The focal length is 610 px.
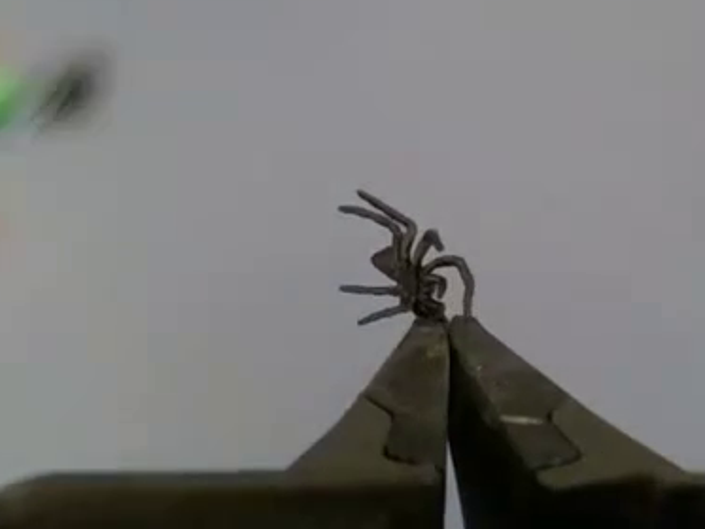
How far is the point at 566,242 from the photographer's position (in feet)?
0.664

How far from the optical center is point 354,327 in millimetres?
214

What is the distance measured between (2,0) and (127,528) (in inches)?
11.53

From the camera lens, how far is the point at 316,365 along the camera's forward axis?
0.215 m

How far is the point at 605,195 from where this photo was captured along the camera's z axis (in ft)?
0.661

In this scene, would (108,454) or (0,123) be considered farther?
(0,123)

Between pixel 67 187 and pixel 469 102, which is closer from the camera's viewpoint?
pixel 469 102

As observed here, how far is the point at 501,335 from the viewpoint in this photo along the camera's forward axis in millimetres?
203

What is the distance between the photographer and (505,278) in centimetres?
20.5

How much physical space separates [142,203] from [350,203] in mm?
81

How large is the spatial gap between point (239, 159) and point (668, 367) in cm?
16.5

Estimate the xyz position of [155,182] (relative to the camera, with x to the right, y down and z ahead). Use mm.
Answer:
(-74, -32, 237)

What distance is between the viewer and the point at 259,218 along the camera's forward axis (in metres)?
0.226

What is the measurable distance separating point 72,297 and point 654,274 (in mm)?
209

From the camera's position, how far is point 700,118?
198 mm

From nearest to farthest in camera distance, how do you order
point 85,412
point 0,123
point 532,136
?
point 532,136, point 85,412, point 0,123

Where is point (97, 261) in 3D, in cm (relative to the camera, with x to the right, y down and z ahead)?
(-9.6, -0.1, 23.8)
